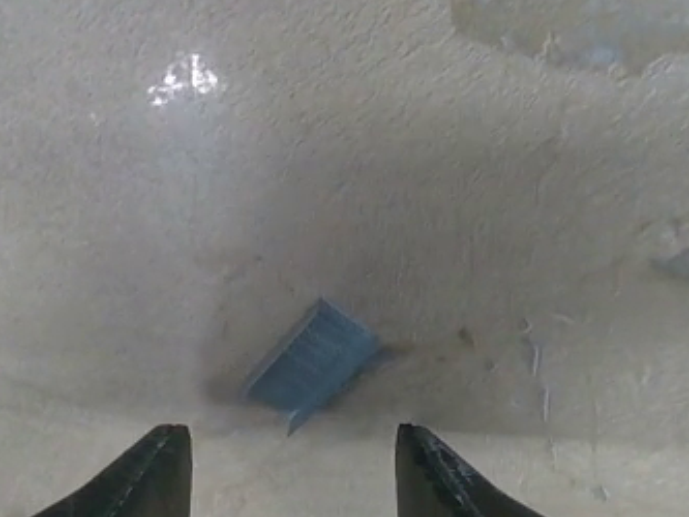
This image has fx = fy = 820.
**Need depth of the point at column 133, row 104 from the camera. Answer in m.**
0.130 metres.

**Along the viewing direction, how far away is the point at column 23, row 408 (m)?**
It's 0.164 metres away.

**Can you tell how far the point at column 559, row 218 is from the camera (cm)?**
The depth is 13.2 centimetres.

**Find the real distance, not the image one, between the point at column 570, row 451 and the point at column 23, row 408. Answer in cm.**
Just about 11.1 centimetres.

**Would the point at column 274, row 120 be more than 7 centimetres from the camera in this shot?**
Yes

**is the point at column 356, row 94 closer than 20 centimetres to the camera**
Yes

